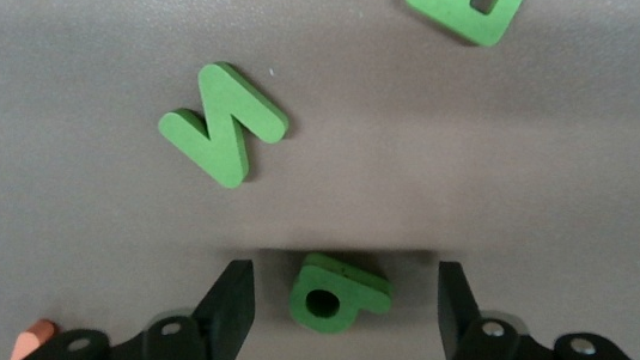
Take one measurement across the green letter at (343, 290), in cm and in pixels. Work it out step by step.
Actual size ~ 2.5 cm
Opposite edges: (327, 333), (353, 266)
Size in pixels = sqrt((353 - 327)**2 + (333 - 266)**2) = 72 px
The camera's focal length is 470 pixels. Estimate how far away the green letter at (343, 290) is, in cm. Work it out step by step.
Distance from the camera = focal length * actual size / size in pixels = 470 * 2.5 / 72 = 16.3 cm
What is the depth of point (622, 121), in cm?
14.7
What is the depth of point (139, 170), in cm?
15.7
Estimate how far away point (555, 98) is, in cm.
14.7
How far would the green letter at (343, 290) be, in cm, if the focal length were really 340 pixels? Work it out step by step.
Distance from the camera = focal length * actual size / size in pixels = 340 * 2.5 / 72 = 11.8 cm
